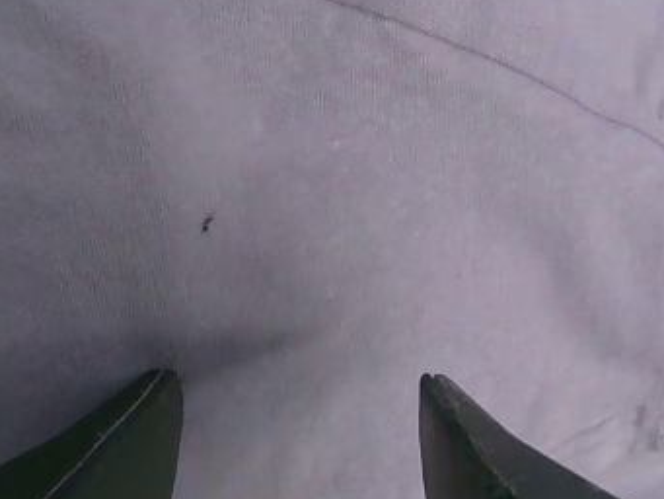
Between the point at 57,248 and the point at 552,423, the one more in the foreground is the point at 57,248.
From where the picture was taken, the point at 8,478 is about 91 millimetres away.
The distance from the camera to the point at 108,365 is 143 millimetres.
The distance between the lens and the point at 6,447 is 135 millimetres.
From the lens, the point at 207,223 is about 149 millimetres away.
